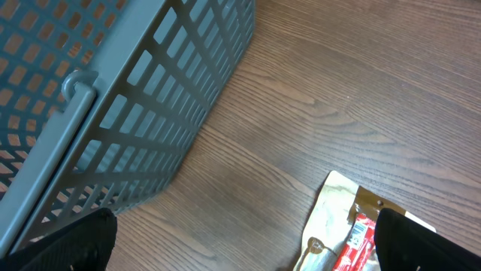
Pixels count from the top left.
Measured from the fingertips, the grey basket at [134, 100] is 0.134 metres away.
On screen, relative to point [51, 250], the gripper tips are higher.
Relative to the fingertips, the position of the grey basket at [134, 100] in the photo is higher.
